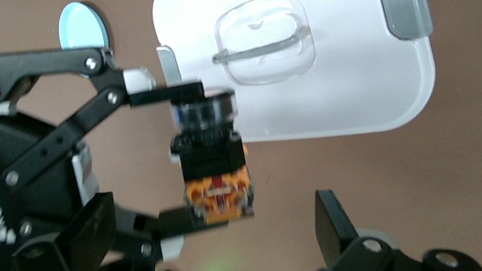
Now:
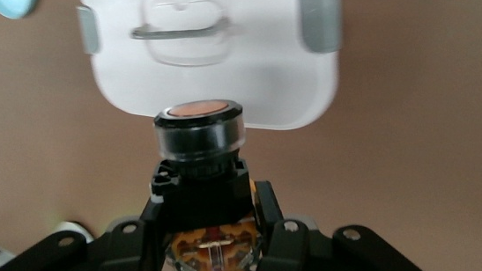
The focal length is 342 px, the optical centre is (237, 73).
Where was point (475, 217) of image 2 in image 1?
out of view
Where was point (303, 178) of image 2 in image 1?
[407, 191]
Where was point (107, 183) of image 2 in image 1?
hidden
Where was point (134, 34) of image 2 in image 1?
[214, 60]
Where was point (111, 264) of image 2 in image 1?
on the gripper
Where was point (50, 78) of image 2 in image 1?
[129, 128]
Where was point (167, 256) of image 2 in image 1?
on the gripper
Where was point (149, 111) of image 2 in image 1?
hidden
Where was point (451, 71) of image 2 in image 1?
out of view
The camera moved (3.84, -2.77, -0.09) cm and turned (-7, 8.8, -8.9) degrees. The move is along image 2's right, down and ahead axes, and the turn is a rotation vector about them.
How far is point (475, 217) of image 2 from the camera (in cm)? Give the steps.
Match in image 1: out of view, so can't triangulate
Depth ≈ 43.7 cm
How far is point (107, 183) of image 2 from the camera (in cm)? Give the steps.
Match in image 1: hidden, so can't triangulate
Depth ≈ 78.5 cm
